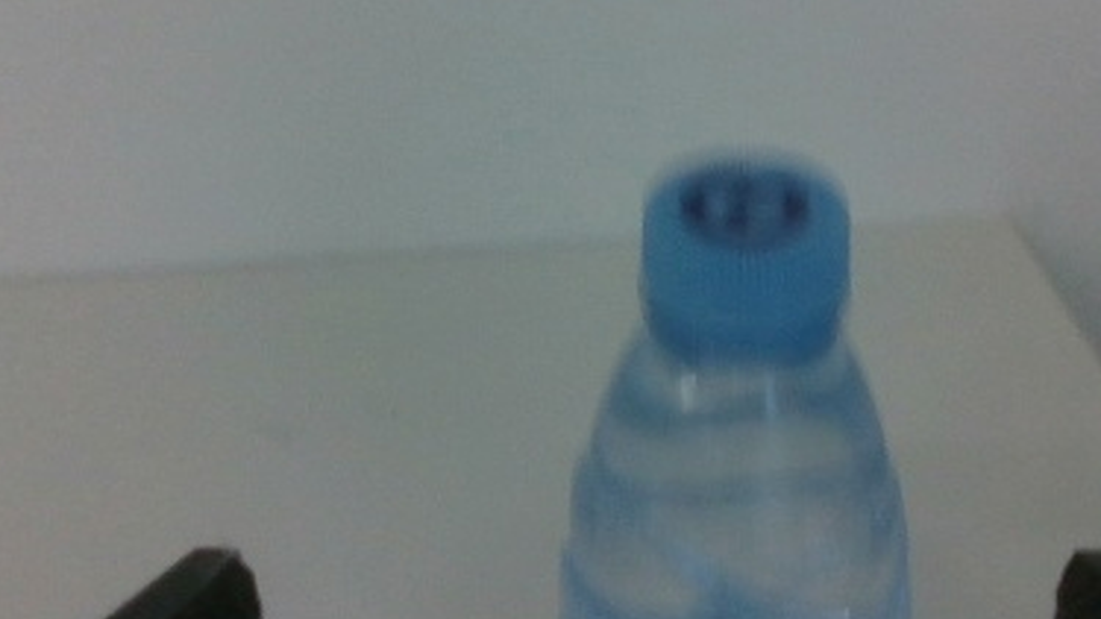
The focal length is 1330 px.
| the blue cap real width (cm) | 3.1 |
| estimated depth of the blue cap (cm) | 20.8 |
